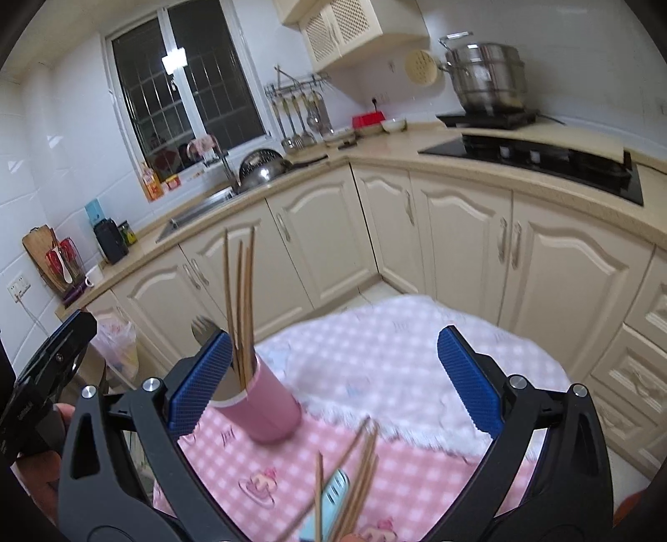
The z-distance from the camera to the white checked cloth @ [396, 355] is 316 mm.
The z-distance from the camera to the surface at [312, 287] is 1327 mm.
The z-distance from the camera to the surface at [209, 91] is 1241 mm.
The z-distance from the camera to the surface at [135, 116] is 1060 mm.
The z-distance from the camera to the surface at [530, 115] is 586 mm.
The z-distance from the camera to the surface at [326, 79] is 1450 mm.
